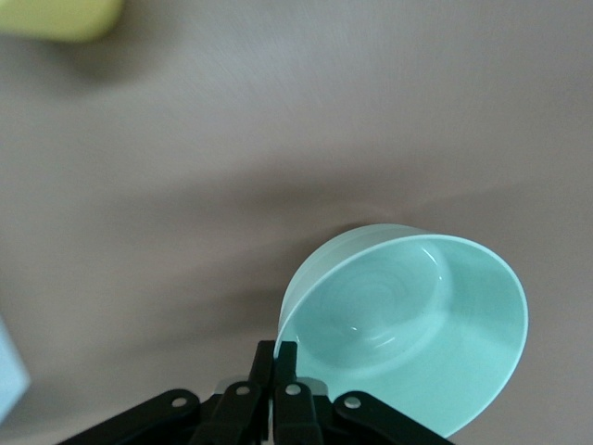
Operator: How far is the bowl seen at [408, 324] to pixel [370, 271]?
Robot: 43 mm
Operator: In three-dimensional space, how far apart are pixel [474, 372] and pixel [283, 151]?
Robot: 151 mm
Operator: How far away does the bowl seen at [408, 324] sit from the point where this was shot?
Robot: 218 mm
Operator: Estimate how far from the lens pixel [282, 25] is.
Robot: 177 mm
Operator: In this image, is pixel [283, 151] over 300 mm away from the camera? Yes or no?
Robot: no
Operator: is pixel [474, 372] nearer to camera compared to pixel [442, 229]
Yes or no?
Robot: yes
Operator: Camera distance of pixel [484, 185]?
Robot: 209 mm
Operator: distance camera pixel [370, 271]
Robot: 209 mm
